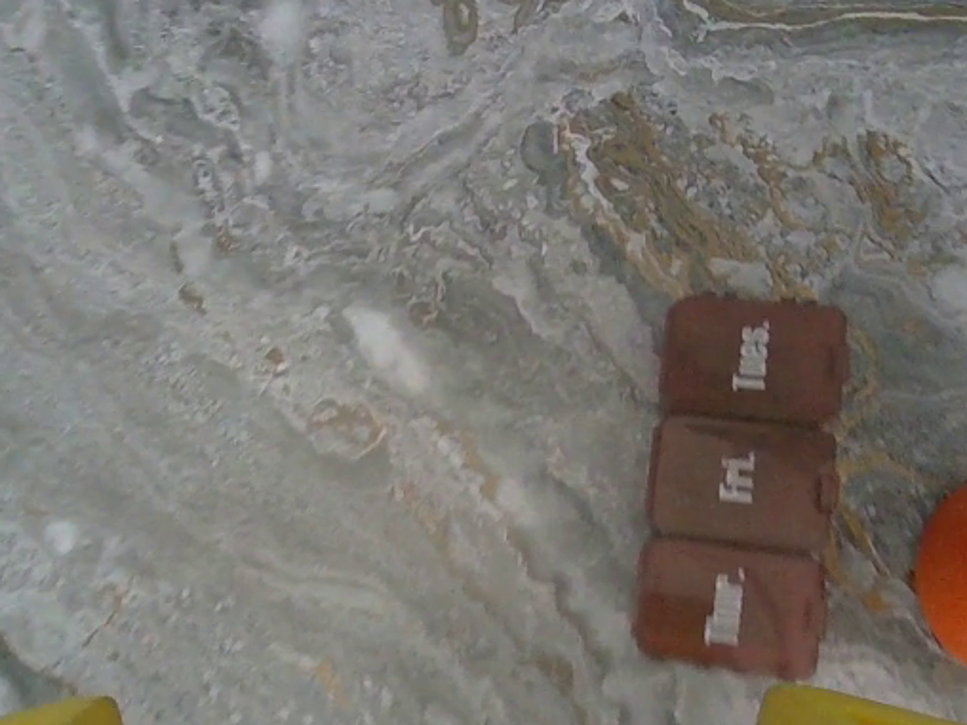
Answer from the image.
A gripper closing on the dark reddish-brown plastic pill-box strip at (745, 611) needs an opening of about 2.6 centimeters.
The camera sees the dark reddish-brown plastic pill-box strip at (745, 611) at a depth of 16.3 centimeters.
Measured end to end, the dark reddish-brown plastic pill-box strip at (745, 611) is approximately 4.0 centimeters.
